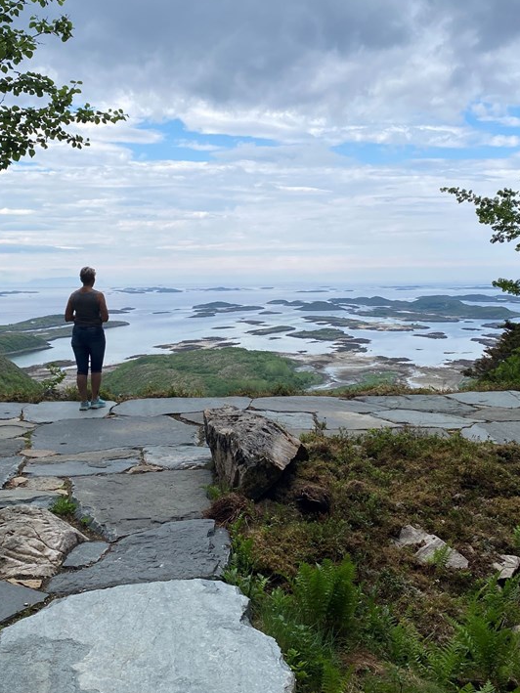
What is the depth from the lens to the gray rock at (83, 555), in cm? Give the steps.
Opposite edges: (63, 567), (107, 542)
Actual size parallel to the image plane ≈ 31.1 cm
Apparent size = sqrt((107 - 63)^2 + (567 - 542)^2) = 51 px
Focal length ≈ 620 px
Distance = focal length * actual size / apparent size = 620 * 31.1 / 51 = 378.1 cm
